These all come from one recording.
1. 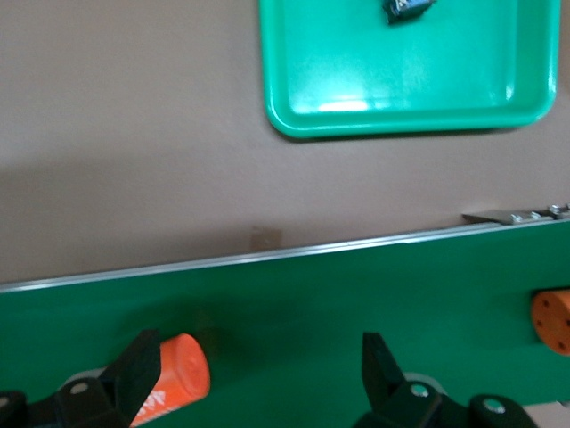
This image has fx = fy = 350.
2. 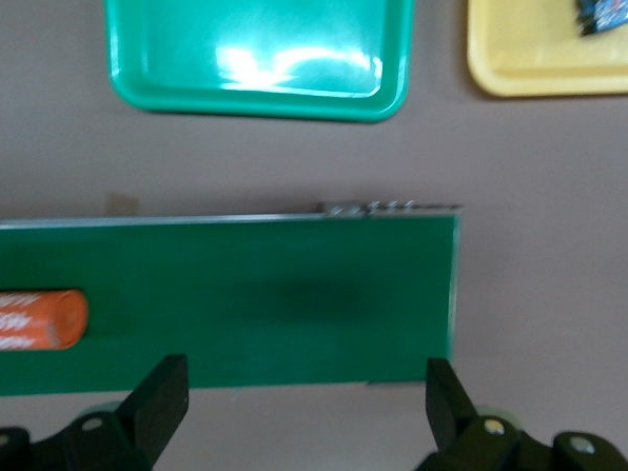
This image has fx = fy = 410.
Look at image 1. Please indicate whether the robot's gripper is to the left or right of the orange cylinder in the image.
left

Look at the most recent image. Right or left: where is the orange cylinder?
left

